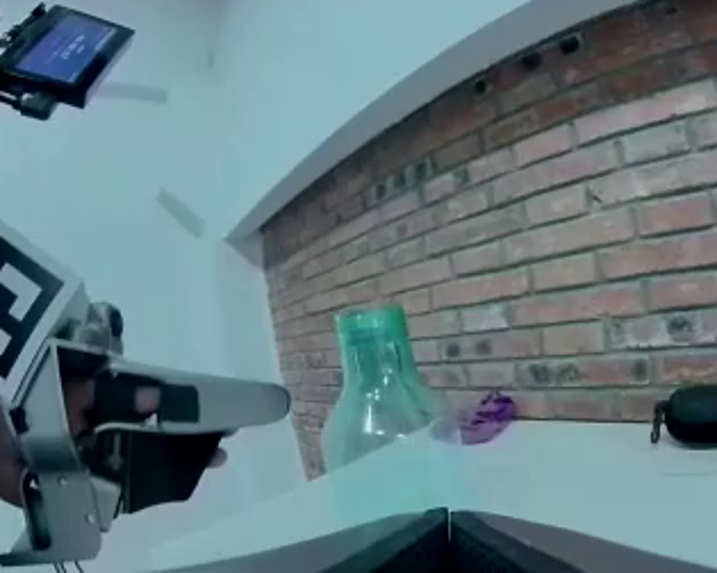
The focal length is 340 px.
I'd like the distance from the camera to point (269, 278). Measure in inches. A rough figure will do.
55 inches.
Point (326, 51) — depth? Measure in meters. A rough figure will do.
0.81 meters.
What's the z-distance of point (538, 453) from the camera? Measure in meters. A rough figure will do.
0.40 meters.
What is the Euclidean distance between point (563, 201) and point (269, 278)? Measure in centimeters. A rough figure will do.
113 centimeters.
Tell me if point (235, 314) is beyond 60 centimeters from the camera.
Yes.
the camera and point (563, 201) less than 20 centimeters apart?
No.
